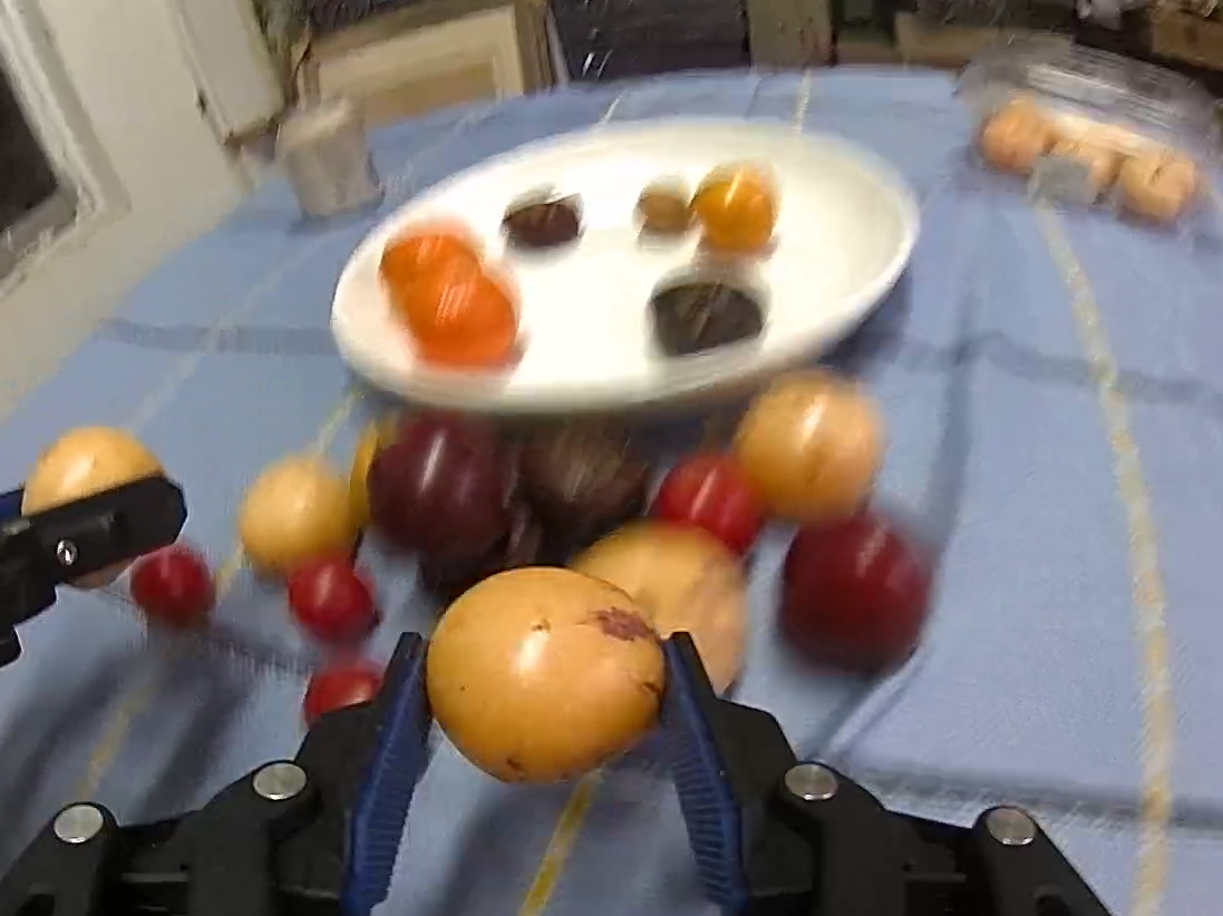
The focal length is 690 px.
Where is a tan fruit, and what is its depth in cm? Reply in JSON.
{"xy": [543, 662], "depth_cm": 10.3}
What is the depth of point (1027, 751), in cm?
12.4
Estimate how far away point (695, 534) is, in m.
0.166
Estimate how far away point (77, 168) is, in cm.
108.7
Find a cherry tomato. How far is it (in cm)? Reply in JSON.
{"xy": [710, 496], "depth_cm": 17.1}
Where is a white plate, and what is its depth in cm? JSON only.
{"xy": [846, 220], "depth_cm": 27.0}
